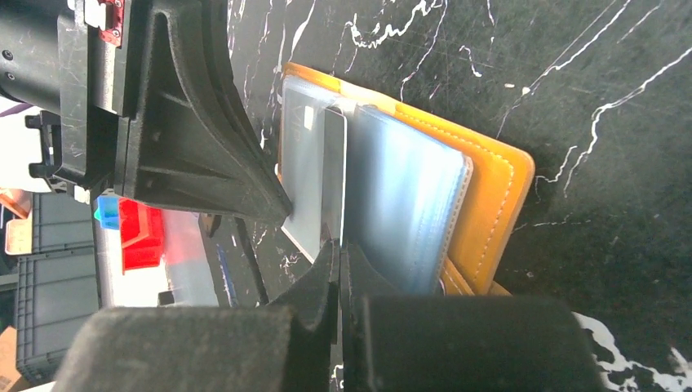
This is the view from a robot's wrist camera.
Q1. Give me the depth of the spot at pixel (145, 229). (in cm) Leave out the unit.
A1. 73.6

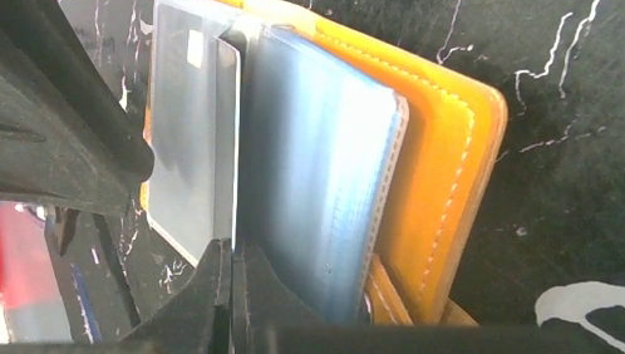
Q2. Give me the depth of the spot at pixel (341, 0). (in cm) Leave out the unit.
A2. 13.4

